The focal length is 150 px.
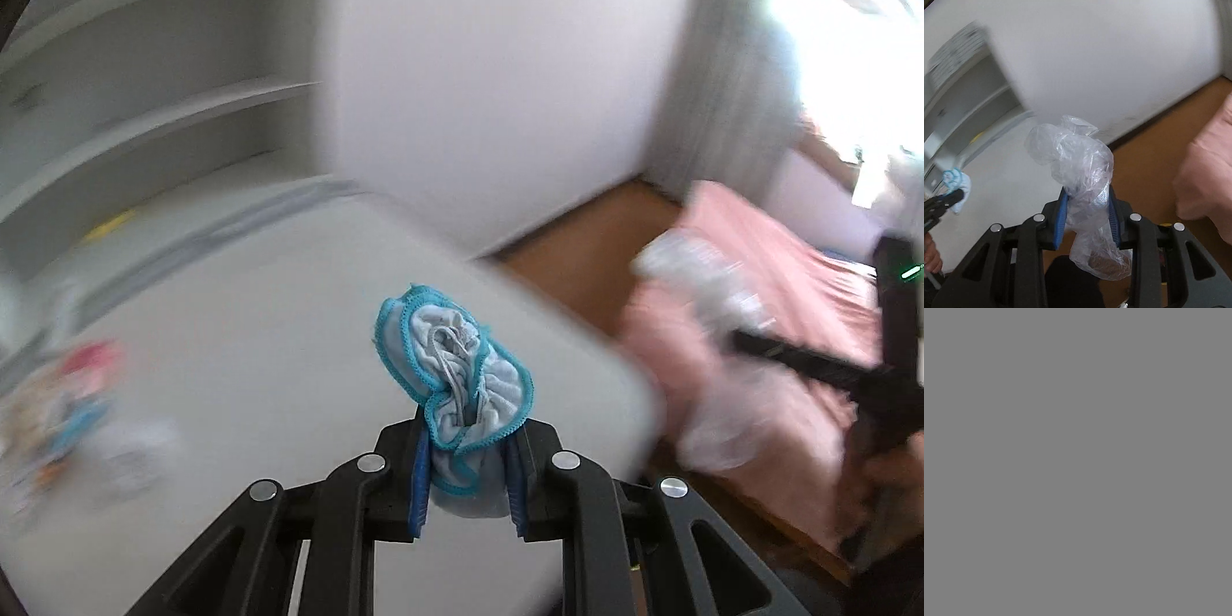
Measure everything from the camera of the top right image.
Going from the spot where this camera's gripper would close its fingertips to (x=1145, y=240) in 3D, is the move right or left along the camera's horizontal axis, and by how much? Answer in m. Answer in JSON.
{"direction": "right", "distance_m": 0.021}

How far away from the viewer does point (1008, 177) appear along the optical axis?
286 mm

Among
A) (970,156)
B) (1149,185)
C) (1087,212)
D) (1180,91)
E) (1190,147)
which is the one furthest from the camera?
(1180,91)

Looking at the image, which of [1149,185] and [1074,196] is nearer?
[1074,196]

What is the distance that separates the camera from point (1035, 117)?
0.43 metres

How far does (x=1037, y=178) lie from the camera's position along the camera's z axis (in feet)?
0.82

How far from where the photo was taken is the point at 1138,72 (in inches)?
30.73

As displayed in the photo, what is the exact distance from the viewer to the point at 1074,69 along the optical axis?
64.2cm

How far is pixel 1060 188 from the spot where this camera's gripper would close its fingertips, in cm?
9.8

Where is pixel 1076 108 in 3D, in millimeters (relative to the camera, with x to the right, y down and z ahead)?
(-13, -251, 778)

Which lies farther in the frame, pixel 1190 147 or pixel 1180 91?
pixel 1180 91

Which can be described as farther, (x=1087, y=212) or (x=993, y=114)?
(x=993, y=114)

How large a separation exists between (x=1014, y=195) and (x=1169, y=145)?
1.05m

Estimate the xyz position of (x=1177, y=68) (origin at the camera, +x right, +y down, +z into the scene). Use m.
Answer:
(0.838, -0.746, 0.863)

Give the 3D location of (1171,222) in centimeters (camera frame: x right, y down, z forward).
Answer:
(49.5, 37.0, 59.0)

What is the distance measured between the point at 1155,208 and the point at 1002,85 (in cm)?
97.9

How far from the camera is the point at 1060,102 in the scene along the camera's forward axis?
2.356 ft

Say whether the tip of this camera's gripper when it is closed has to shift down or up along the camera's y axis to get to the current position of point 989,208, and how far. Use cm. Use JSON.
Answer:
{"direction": "down", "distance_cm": 7.3}

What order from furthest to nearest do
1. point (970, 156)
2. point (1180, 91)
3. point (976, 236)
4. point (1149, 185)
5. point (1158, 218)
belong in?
point (1180, 91), point (1149, 185), point (1158, 218), point (970, 156), point (976, 236)

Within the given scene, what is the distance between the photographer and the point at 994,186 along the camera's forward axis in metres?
0.28

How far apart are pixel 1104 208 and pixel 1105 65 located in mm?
798

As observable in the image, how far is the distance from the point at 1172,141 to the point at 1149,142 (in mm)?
192

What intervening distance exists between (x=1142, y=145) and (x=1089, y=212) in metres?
1.04

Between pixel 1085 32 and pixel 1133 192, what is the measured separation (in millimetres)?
931

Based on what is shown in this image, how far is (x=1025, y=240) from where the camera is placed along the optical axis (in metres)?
0.06

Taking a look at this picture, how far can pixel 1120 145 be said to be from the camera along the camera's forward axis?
1067 millimetres

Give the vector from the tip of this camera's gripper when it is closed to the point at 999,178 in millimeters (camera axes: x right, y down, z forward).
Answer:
(-188, 18, 164)
